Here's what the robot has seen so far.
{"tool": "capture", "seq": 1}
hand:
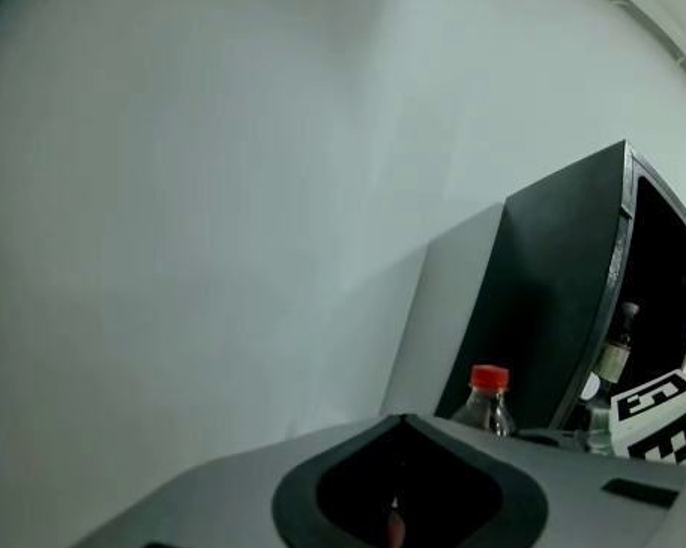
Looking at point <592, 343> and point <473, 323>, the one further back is point <473, 323>.
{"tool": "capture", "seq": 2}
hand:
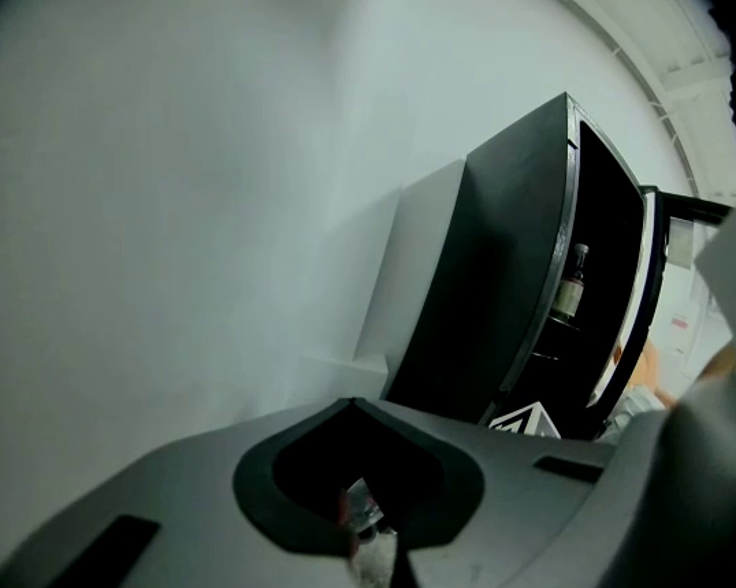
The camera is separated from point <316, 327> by 511 millimeters.
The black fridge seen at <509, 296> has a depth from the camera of 309 millimeters.
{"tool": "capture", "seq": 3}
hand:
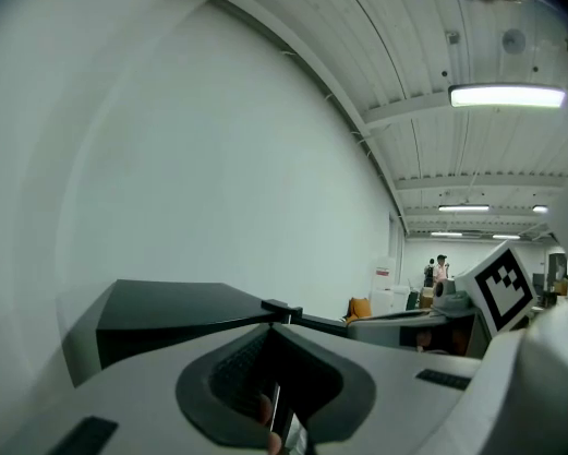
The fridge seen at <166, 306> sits 253 millimeters from the camera.
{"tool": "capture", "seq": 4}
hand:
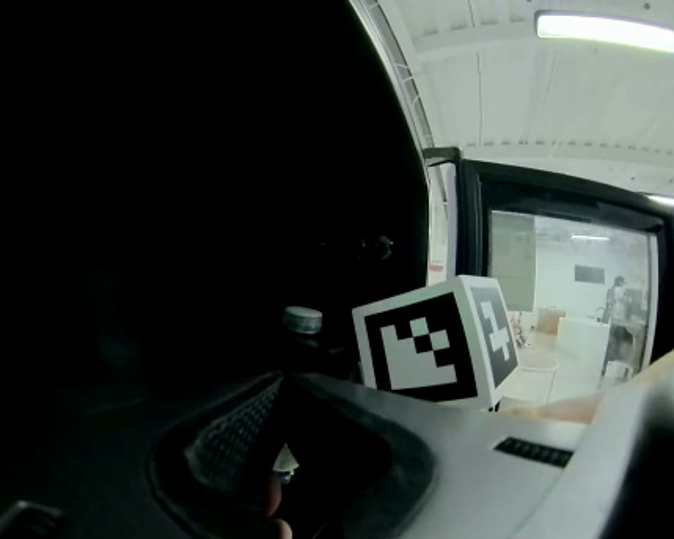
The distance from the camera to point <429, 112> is 2328 millimeters.
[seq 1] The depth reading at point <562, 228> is 254 millimeters.
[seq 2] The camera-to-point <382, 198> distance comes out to 468 millimeters.
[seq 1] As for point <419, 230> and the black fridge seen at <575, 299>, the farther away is point <419, 230>.
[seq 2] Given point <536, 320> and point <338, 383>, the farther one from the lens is point <338, 383>.
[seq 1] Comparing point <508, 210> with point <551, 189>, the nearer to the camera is point <551, 189>.
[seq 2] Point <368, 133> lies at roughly 431 millimeters from the camera.
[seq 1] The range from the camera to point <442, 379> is 533 millimeters.
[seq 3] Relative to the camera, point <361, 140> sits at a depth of 1984 millimeters.
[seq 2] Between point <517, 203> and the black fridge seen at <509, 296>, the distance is 170 millimeters.
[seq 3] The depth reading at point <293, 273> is 941 millimeters.
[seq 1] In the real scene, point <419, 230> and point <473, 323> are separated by 267 millimeters, point to point.
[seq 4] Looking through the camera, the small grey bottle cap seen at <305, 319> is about 239 millimeters away.
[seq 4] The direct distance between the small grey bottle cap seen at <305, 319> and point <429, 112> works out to 2935 millimeters.
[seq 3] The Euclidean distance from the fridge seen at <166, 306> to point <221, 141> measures 650 millimeters.
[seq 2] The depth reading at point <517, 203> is 319 millimeters.
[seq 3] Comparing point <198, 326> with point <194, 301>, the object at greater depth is point <194, 301>.
